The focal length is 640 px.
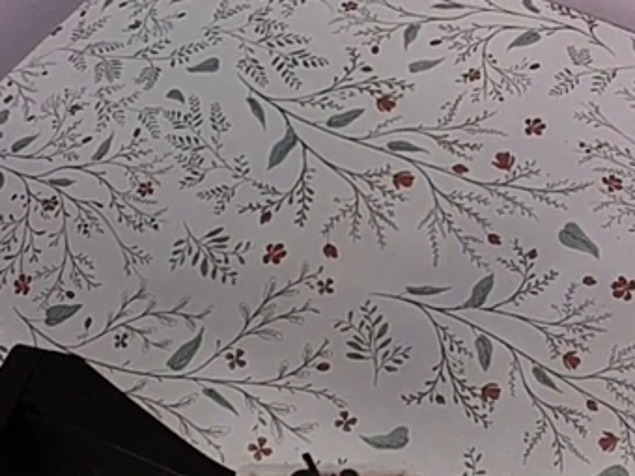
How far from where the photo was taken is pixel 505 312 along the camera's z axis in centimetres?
38.7

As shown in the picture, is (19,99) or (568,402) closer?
(568,402)

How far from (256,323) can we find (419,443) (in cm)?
13.2

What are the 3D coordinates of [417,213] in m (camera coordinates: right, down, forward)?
(0.069, -0.016, 0.435)

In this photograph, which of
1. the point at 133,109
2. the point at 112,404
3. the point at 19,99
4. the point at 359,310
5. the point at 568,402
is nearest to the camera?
the point at 112,404

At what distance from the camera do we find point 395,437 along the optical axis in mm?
364

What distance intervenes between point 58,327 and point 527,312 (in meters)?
0.328

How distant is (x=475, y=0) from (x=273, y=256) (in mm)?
295

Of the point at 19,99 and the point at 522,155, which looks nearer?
the point at 522,155

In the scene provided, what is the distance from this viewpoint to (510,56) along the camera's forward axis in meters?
0.489

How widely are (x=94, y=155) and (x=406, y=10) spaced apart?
0.303 meters

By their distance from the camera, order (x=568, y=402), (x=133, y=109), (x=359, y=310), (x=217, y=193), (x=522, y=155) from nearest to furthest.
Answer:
(x=568, y=402), (x=359, y=310), (x=522, y=155), (x=217, y=193), (x=133, y=109)

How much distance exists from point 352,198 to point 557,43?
8.73 inches

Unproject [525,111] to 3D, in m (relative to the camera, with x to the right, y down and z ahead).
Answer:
(0.158, -0.094, 0.459)

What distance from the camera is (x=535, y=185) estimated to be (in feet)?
1.398

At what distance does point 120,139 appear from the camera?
526 mm

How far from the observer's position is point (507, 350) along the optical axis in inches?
14.77

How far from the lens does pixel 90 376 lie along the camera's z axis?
0.476ft

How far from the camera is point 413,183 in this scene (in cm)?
44.7

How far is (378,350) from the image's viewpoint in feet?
1.288

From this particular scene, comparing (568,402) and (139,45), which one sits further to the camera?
(139,45)

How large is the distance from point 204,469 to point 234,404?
25.9cm

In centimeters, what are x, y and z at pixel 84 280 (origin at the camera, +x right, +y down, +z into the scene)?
(-17.5, 3.5, 46.0)
